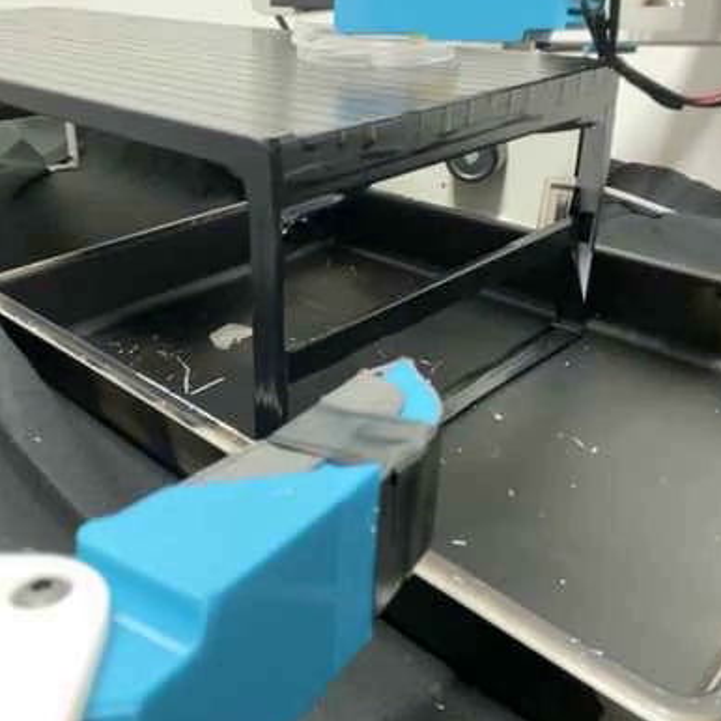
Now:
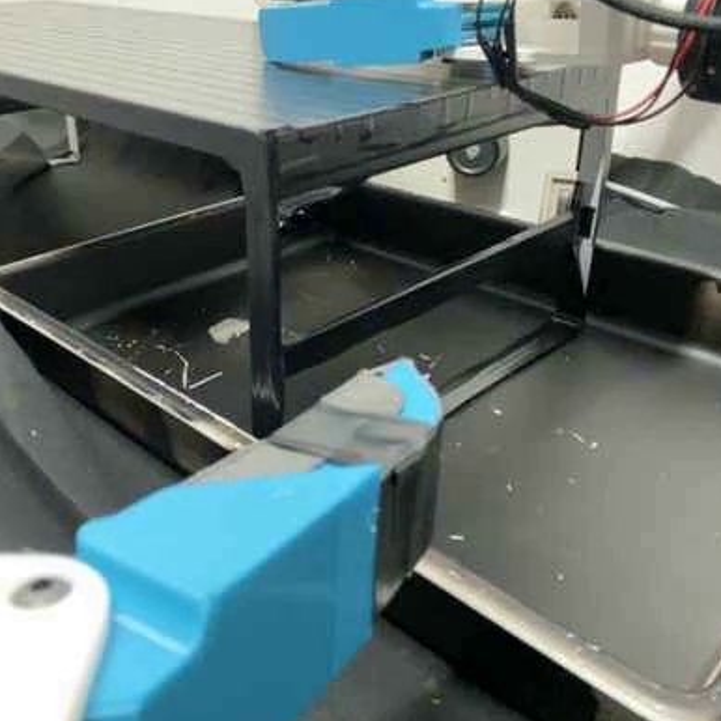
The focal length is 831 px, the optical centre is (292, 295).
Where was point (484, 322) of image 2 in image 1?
[485, 327]
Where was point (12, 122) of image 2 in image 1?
[11, 128]
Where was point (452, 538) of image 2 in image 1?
[455, 543]
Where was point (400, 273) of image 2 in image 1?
[402, 279]
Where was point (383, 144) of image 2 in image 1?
[385, 152]
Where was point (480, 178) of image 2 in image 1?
[479, 184]
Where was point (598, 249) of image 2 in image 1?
[597, 254]
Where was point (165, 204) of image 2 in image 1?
[166, 210]
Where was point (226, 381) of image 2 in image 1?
[229, 387]
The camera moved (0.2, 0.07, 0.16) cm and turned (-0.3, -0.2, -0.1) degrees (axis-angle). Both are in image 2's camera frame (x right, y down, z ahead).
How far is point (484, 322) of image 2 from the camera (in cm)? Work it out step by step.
Same point in image 1: (485, 327)
Lens distortion: small
Without the rotation = (485, 327) rotated by (0.3, 0.2, 0.1) degrees = (488, 323)
Parallax in x = 488 − 484 = 4 px, too small to triangulate
Estimated depth ≈ 47.5 cm
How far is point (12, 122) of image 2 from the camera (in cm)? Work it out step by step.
Same point in image 1: (11, 128)
Lens distortion: small
Without the rotation = (11, 128) rotated by (0.3, 0.2, 0.1) degrees = (14, 123)
Parallax in x = 14 − 12 = 2 px, too small to triangulate
Estimated depth ≈ 84.7 cm
